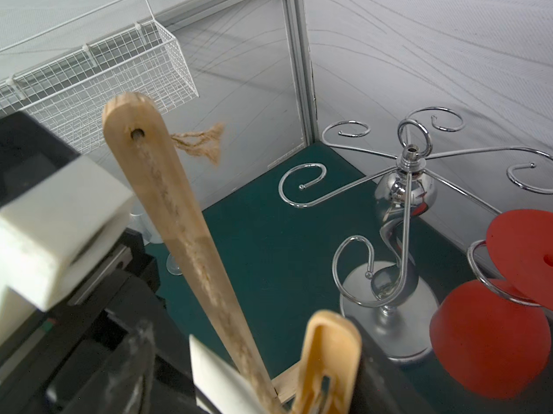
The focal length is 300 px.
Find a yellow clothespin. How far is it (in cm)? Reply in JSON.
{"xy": [330, 359], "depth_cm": 8.0}
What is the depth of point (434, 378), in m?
0.413
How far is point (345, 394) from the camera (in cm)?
7.8
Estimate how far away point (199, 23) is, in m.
0.542
